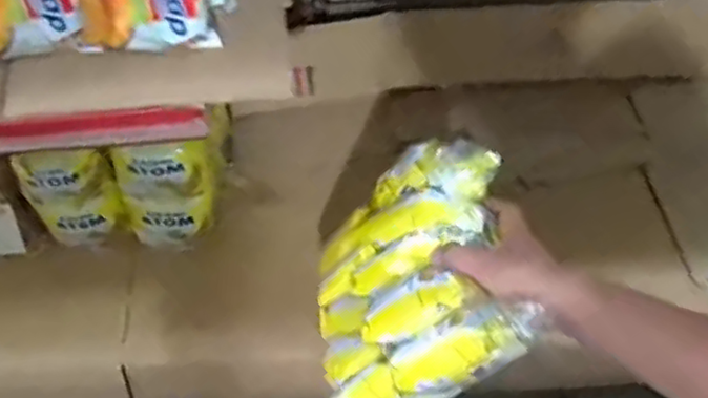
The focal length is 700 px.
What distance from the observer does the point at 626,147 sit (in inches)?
41.14

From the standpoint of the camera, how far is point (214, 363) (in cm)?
86.5

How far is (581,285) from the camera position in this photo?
547mm

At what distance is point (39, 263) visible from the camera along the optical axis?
0.868 metres

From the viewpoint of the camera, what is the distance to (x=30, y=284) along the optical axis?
0.874 meters

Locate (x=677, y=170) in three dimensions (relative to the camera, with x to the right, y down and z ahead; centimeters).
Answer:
(44.9, -3.5, 102.8)

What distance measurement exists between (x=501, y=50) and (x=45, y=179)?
24.65 inches

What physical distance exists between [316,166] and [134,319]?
336 millimetres

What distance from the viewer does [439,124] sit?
0.994 m

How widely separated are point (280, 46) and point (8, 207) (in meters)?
0.409

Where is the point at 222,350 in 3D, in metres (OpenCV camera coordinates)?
(-0.170, 0.195, 0.873)

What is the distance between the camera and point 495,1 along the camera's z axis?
1.038 metres

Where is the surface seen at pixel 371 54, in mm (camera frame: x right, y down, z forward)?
(20, -196, 992)

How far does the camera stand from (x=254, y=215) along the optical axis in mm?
960

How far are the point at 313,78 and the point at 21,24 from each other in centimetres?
51.3

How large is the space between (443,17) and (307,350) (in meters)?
0.483

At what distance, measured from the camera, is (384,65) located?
999 millimetres
